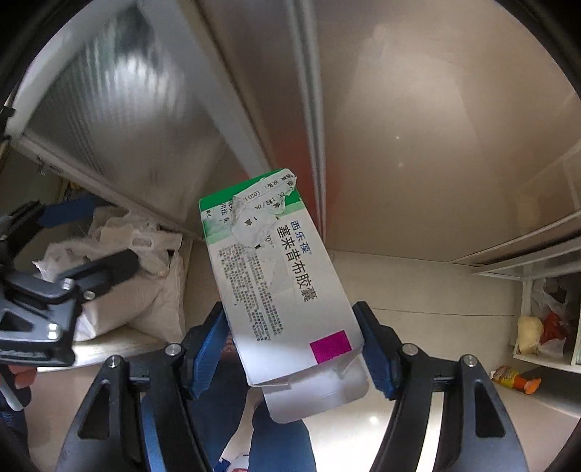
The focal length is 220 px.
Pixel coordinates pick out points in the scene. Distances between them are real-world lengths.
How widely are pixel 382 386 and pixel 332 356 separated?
0.024m

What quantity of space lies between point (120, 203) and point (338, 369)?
456mm

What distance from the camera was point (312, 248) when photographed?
88 millimetres

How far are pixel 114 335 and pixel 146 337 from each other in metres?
0.105

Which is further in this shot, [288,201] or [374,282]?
[374,282]

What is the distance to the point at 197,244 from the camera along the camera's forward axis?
0.658 metres

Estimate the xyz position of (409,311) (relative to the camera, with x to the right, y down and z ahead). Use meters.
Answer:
(0.344, 0.186, 0.561)

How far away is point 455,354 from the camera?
50.6 cm

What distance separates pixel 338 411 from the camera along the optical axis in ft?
1.743

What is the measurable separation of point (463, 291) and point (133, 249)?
95.8 cm

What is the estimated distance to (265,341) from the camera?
0.257 ft

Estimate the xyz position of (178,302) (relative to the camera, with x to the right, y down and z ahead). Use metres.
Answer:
(-0.312, 0.151, 0.541)

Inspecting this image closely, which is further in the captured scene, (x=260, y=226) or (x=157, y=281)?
(x=157, y=281)

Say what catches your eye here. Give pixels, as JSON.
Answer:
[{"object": "open shelf", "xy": [545, 320]}]

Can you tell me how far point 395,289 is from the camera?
57.9 centimetres

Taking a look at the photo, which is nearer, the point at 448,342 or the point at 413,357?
the point at 413,357

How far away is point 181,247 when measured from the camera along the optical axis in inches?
22.72

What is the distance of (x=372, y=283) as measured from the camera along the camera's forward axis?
59.2 centimetres
